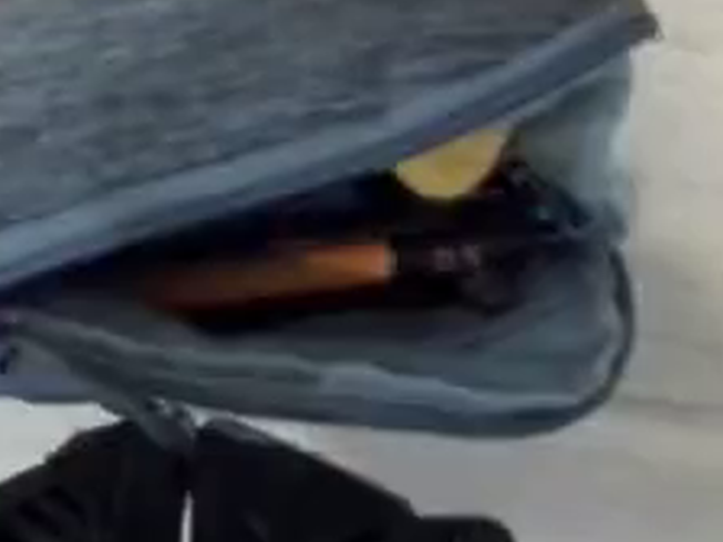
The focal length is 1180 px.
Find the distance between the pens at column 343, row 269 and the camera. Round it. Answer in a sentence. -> The photo places the pens at column 343, row 269 at a depth of 9 in.
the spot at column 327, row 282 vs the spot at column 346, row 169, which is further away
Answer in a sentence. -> Out of the spot at column 327, row 282 and the spot at column 346, row 169, the one further from the camera is the spot at column 327, row 282.
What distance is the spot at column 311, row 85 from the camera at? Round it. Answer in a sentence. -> Measured from the camera, the spot at column 311, row 85 is 9 in away.
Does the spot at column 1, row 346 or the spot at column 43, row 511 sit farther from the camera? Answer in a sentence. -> Of the spot at column 1, row 346 and the spot at column 43, row 511, the more distant from the viewpoint is the spot at column 1, row 346.
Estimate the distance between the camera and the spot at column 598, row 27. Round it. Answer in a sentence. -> The z-distance from the camera to the spot at column 598, row 27 is 9 in.
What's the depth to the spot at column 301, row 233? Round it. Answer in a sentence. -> Looking through the camera, the spot at column 301, row 233 is about 10 in away.
